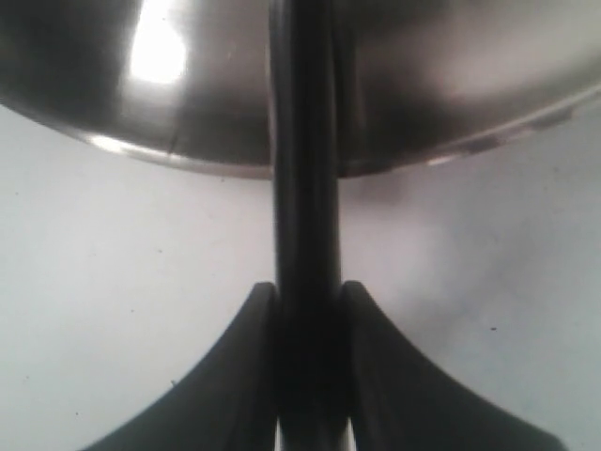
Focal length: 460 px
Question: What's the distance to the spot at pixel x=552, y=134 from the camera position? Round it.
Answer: approx. 11 centimetres

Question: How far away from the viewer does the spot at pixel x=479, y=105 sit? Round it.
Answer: approx. 10 centimetres

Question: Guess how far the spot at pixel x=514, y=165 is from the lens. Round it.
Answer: approx. 11 centimetres

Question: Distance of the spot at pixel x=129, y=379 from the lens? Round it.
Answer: approx. 16 centimetres

